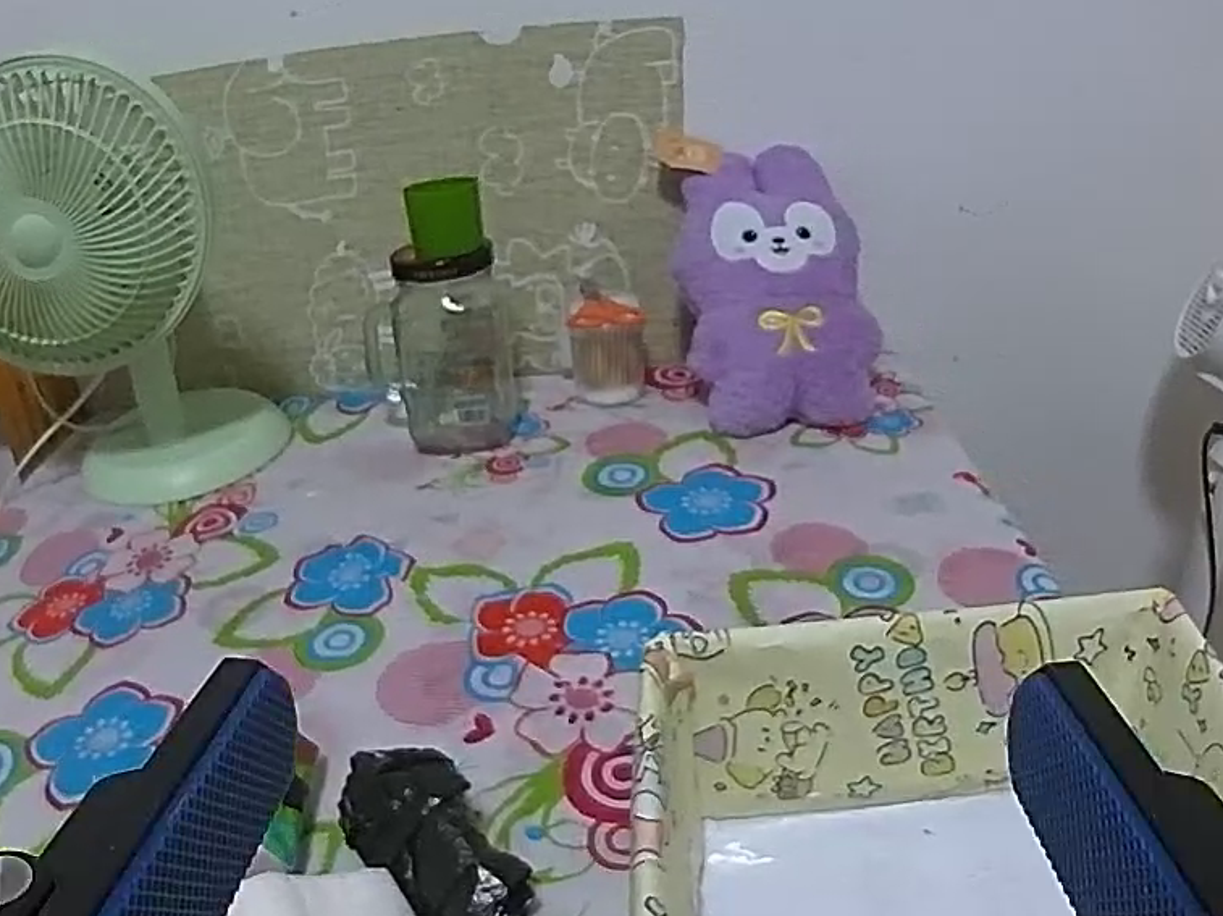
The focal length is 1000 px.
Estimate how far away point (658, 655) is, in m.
0.324
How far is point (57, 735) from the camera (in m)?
0.420
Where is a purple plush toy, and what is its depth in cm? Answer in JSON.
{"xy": [787, 341], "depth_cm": 67.9}
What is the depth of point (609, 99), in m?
0.749
